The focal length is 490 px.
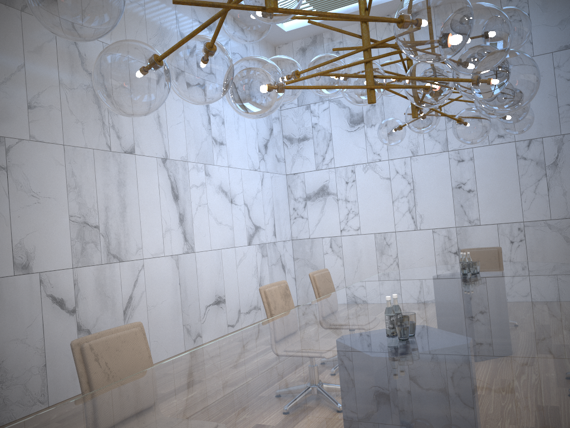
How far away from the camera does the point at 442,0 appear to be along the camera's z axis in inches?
66.7

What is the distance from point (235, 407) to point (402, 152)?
727 centimetres

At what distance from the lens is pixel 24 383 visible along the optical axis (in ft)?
14.4

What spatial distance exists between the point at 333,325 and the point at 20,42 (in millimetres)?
3990

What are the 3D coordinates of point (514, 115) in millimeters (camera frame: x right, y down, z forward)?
(1814, -778, 3909)

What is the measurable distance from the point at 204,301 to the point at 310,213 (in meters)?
3.14

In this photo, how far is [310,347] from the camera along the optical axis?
252 cm

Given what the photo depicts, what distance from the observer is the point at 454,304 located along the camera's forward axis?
337cm

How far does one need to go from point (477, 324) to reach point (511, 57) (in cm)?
141

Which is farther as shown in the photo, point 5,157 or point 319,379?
point 5,157

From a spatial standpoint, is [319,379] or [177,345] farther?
[177,345]

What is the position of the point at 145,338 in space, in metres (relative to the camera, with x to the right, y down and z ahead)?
(-0.80, 0.71, 2.82)

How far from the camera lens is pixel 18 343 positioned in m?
4.39

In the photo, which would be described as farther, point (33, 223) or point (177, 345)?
point (177, 345)

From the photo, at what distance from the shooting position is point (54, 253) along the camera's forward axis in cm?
480

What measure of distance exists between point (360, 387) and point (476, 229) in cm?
670

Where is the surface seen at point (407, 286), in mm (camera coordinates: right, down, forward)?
(1110, 660, 4486)

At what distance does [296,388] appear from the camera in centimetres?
188

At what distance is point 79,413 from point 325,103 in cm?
792

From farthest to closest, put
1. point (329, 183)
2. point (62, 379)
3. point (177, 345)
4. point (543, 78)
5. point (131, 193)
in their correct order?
point (329, 183) > point (543, 78) > point (177, 345) > point (131, 193) > point (62, 379)

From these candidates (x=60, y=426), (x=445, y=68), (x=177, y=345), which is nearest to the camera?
(x=60, y=426)

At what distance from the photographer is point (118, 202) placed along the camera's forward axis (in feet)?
18.3

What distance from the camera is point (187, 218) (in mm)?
6667
